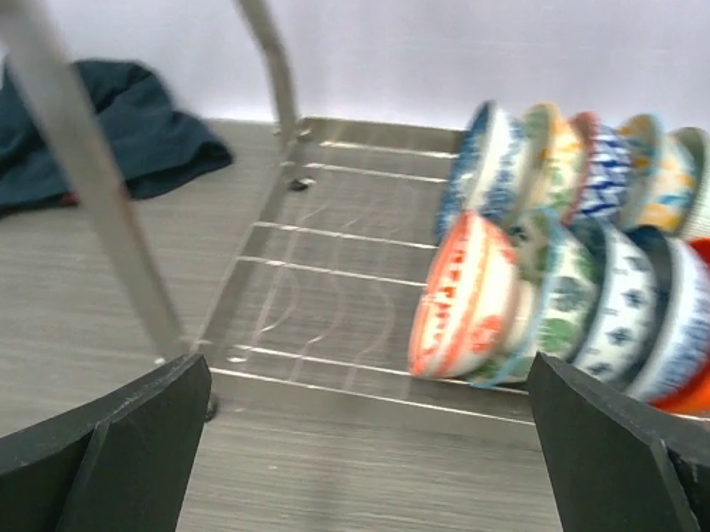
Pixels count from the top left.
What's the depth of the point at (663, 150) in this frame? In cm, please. ~37 cm
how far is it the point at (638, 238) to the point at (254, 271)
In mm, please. ~318 mm
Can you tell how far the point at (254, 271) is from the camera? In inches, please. ~20 in
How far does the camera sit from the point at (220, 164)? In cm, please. ~61 cm
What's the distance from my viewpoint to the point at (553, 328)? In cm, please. ~31 cm
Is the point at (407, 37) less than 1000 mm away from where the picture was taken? yes
